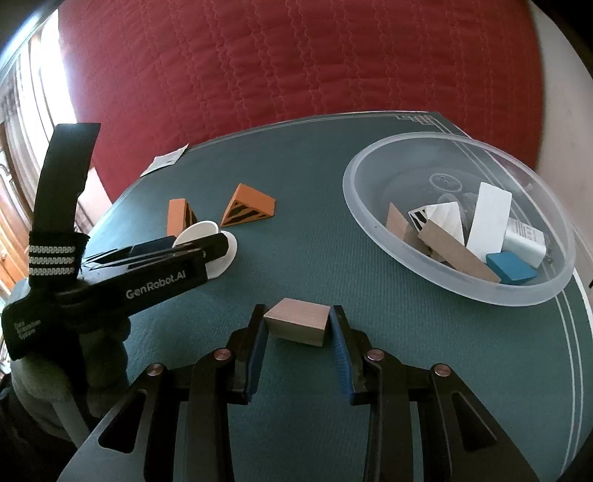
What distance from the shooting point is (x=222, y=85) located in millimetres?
448

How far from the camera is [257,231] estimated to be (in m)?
0.209

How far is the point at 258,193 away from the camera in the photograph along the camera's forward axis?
224 millimetres

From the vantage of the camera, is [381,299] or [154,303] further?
[381,299]

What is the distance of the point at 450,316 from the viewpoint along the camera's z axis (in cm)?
11.5

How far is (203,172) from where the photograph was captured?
36.2 centimetres

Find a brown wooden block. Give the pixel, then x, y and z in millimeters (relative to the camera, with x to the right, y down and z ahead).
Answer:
(298, 323), at (1, 37, 113)

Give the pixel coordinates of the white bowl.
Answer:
(196, 232)

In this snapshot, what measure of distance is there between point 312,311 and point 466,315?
0.326 feet

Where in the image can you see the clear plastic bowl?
(371, 223)

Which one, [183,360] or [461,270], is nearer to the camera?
[461,270]

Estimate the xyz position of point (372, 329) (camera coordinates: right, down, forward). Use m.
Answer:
(0.044, 0.047, 0.124)

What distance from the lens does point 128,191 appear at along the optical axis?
448 mm

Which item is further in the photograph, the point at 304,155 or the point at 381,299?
the point at 304,155

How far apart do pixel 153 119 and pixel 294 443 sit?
779mm

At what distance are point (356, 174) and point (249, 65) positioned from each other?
0.480 m

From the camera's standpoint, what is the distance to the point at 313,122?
0.420m

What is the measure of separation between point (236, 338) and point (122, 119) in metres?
0.828

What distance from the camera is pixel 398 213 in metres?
0.138

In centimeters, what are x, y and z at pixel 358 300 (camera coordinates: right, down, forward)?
(3.9, 3.2, 13.9)
